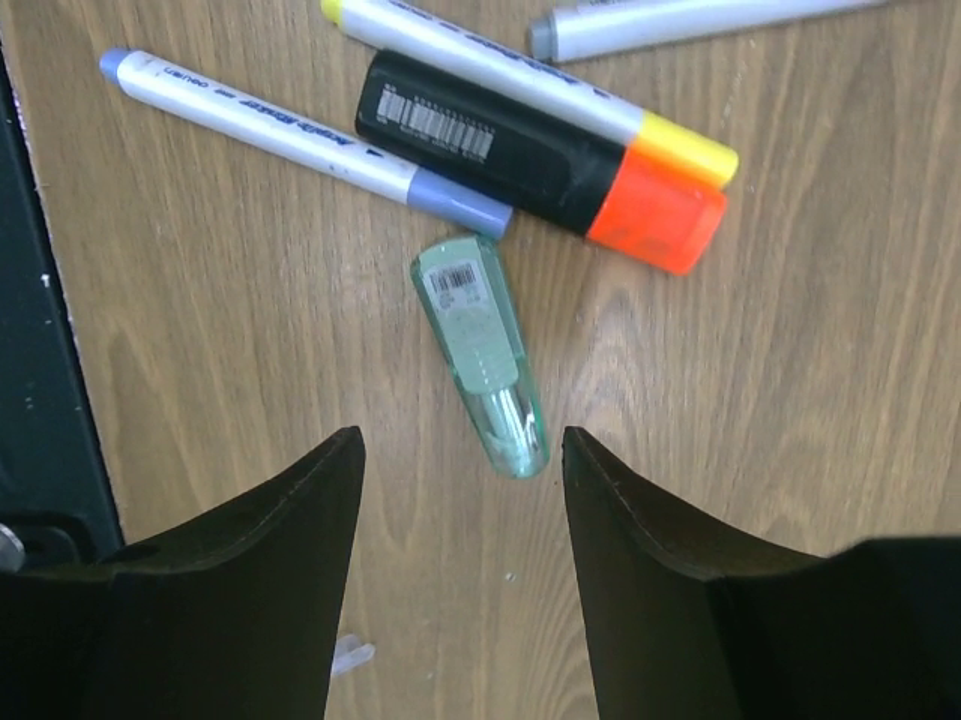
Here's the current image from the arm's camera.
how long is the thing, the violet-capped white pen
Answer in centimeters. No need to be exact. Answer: Roughly 12 centimetres.
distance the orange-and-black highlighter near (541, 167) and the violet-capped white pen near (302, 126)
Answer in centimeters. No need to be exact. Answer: My estimate is 7 centimetres.
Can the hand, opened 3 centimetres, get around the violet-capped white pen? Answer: Yes
